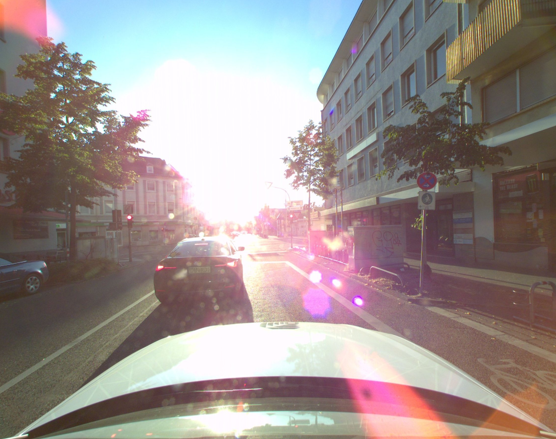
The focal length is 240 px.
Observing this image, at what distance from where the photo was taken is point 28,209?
31.6 ft

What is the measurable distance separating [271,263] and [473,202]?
8769mm

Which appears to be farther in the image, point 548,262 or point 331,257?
point 331,257

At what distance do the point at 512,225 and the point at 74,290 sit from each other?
14.4 metres

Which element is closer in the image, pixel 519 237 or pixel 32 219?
pixel 519 237

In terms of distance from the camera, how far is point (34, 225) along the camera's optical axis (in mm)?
12367

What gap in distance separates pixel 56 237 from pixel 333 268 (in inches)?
622

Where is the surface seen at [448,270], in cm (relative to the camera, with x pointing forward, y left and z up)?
(810, -577, -171)

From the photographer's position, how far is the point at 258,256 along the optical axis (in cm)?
1527

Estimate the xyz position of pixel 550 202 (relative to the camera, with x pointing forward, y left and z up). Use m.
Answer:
(7.12, -7.95, 0.48)

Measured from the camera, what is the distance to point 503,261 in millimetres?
8379

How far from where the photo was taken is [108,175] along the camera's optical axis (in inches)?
386

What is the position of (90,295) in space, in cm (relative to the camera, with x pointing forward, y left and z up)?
(637, 510, -206)

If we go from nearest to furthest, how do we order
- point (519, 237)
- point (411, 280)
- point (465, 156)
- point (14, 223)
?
point (465, 156) < point (411, 280) < point (519, 237) < point (14, 223)

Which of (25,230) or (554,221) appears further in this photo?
(25,230)

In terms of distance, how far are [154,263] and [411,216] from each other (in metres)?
15.0

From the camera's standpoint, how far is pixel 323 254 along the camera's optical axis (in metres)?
14.1

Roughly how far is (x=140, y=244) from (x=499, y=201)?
41.9m

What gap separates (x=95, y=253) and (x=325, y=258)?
11.8m

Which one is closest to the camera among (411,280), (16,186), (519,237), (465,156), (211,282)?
(211,282)

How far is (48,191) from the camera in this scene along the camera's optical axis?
9883 millimetres

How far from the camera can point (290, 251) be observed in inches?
738

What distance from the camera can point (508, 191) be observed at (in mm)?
8268
